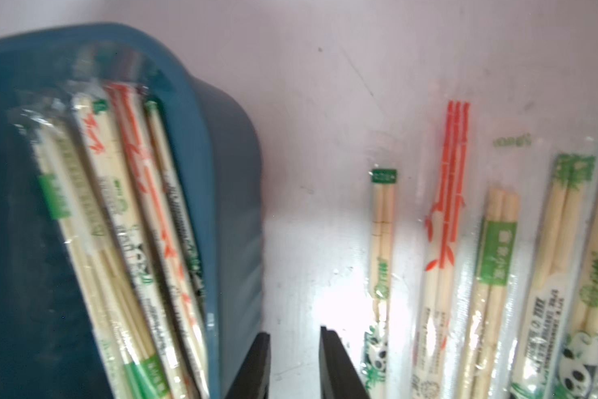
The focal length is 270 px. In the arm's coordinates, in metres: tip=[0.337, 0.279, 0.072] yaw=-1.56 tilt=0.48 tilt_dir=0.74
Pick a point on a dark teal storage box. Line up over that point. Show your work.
Dark teal storage box: pixel (48, 379)
Where the gripper would land: (335, 281)
Error right in the picture: about -0.191 m
Error up in the picture: about -0.080 m
Picture right, in the arm's axes = (cos(yaw), sin(yaw)) = (cos(-1.56), sin(-1.56)) = (0.011, -1.000)
Picture up, in the arm's axes = (-sin(yaw), cos(yaw)) = (1.000, 0.011)
Move = error right * picture right + error up * picture up = -0.191 * (0.011, -1.000) + (-0.080) * (1.000, 0.011) = (-0.082, 0.190) m
Goal = tip + move = (0.337, 0.279) + (-0.082, 0.190) = (0.255, 0.469) m
Length of the move = sqrt((-0.082)^2 + 0.190^2) = 0.207 m
Already lined up (within 0.02 m)? 0.207 >= 0.02, so no
